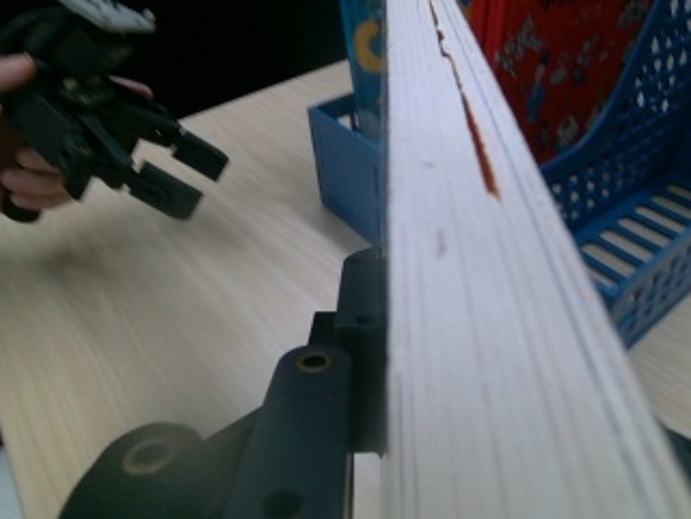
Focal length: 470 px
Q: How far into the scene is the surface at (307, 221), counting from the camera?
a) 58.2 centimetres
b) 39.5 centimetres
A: b)
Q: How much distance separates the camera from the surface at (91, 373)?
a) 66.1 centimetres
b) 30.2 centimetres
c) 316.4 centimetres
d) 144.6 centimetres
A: b)
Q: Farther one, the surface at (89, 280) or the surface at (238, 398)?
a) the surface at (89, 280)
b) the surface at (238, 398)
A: a)
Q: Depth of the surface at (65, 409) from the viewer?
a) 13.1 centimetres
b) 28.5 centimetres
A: b)
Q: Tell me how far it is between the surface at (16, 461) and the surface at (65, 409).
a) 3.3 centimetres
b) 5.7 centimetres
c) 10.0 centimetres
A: a)
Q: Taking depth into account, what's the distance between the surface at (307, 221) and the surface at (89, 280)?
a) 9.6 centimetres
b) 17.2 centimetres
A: b)
